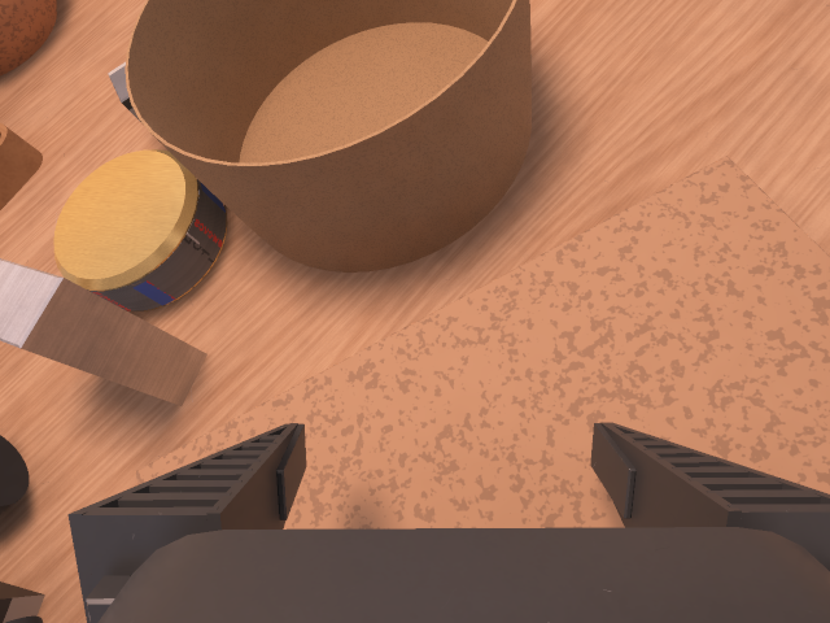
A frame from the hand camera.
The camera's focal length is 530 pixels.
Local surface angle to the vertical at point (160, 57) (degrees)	1
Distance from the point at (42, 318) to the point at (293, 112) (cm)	18.7
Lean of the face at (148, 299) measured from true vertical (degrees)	0
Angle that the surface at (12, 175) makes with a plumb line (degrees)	0
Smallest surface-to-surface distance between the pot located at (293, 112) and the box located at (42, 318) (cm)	6.1
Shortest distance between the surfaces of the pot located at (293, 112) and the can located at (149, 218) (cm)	0.7
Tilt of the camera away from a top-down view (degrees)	27
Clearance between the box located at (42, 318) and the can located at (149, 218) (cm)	0.8
